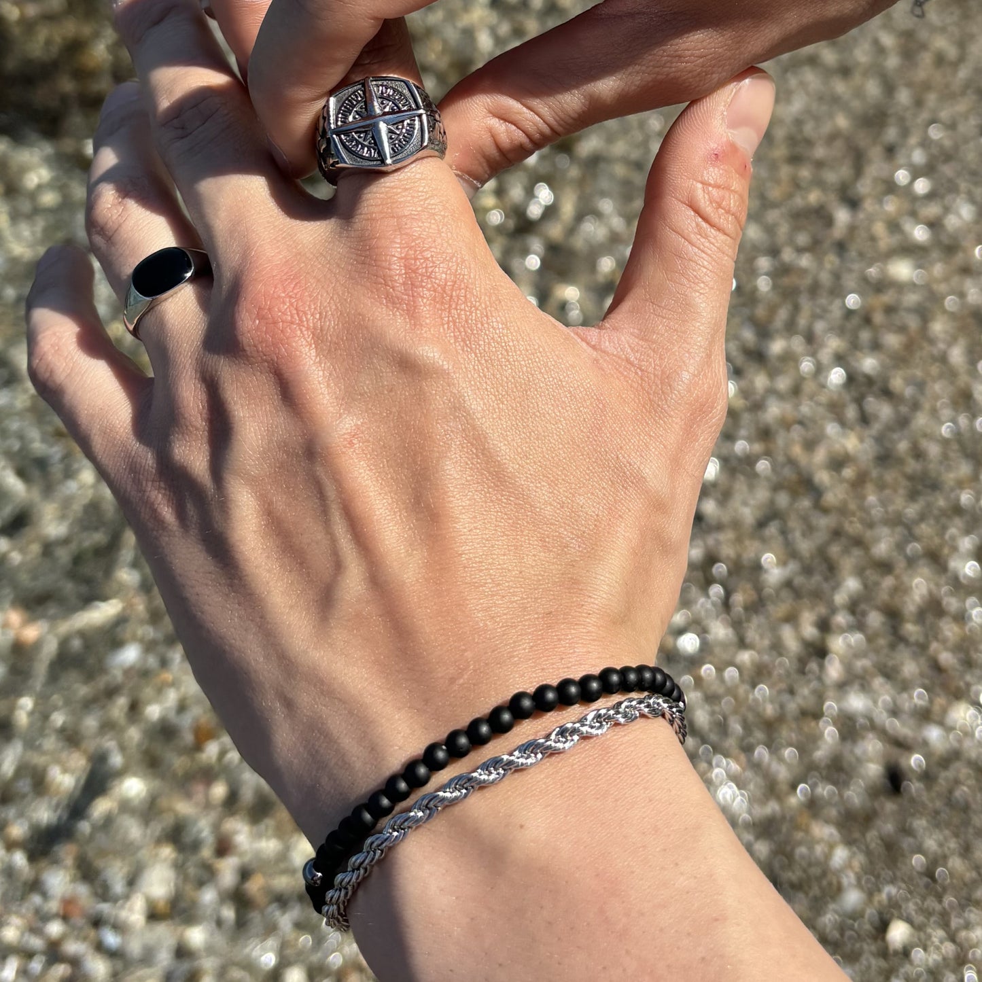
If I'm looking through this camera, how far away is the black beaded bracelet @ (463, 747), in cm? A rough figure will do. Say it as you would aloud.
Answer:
Twenty centimetres
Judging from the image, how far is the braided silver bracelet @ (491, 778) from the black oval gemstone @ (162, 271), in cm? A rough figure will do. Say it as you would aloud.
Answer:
Eleven centimetres
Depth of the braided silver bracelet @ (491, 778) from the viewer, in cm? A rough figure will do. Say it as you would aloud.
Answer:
Twenty centimetres
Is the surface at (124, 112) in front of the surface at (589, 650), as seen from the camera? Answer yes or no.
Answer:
No
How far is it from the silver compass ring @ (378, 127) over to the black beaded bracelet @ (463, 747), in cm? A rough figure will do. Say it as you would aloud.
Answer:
Ten centimetres
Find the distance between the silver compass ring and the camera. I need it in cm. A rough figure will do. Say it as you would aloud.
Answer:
Twenty-two centimetres
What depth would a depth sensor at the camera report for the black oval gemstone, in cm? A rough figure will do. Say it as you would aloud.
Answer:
Twenty-four centimetres
